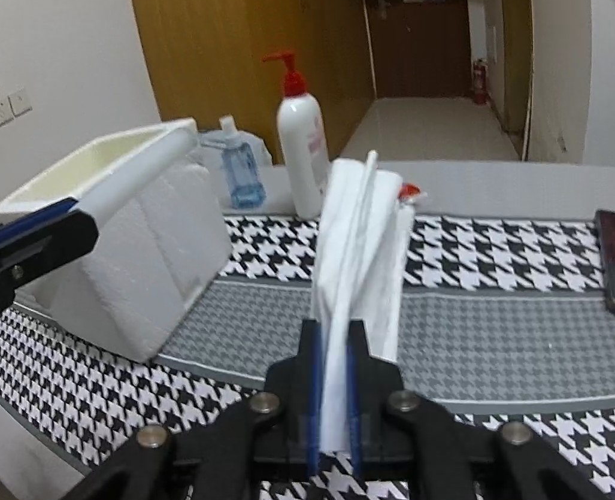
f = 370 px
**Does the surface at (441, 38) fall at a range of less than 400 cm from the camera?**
yes

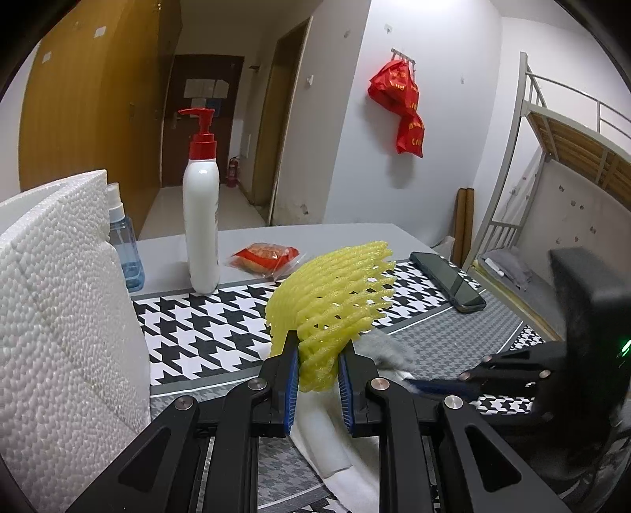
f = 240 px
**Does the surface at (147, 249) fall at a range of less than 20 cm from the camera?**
no

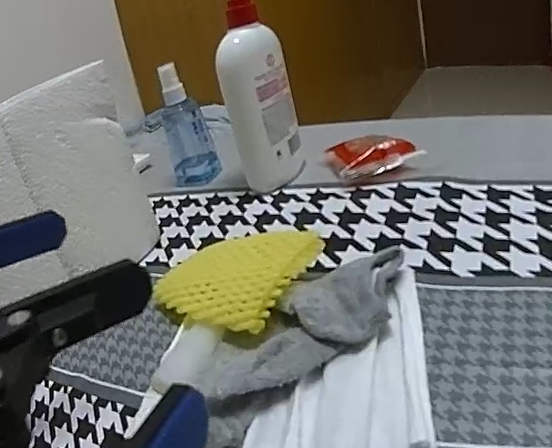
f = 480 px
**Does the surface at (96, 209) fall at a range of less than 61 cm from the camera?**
yes

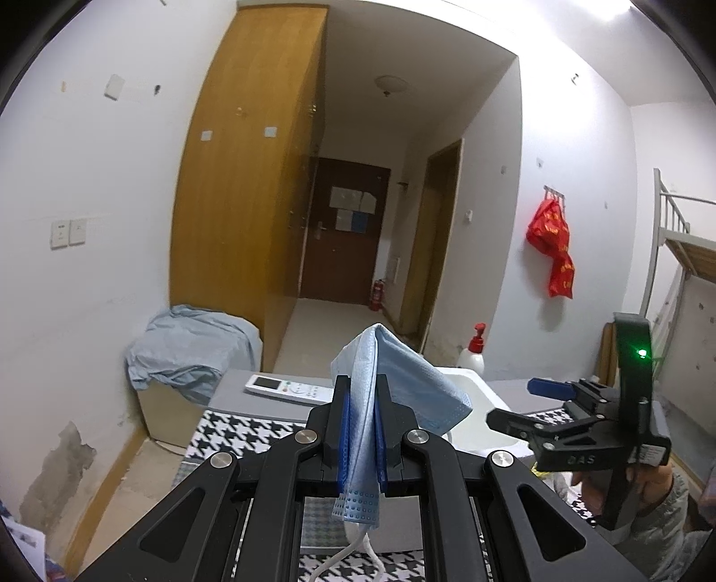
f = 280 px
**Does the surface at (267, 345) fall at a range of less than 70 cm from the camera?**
no

